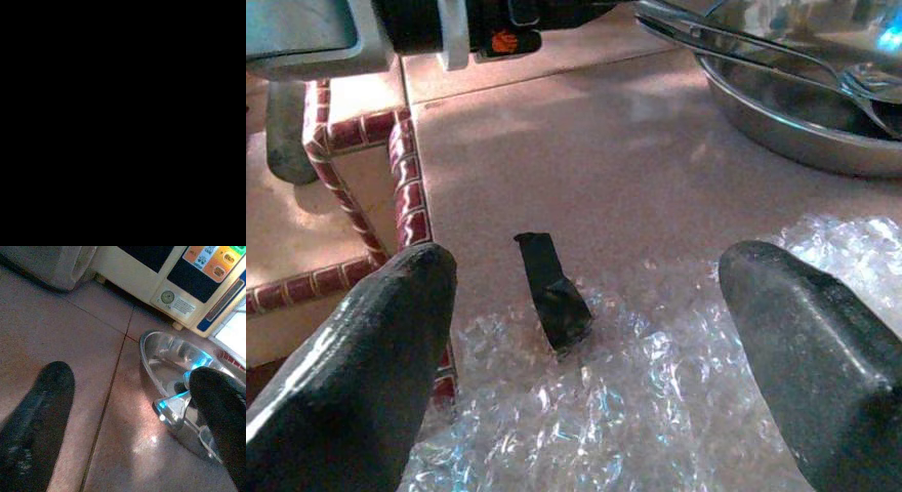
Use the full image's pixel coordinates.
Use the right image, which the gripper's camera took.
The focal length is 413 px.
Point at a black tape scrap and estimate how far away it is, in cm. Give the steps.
Pixel: (550, 291)
Edge pixels: (530, 296), (568, 277)
Size in the image = sqrt((568 - 530)^2 + (296 - 277)^2) = 42 px
Actual size ≈ 1.6 cm
Depth = focal length * actual size / size in the image = 413 * 1.6 / 42 = 15.7 cm
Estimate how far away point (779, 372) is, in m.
0.074
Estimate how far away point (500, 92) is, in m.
0.252
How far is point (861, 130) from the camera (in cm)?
19.8
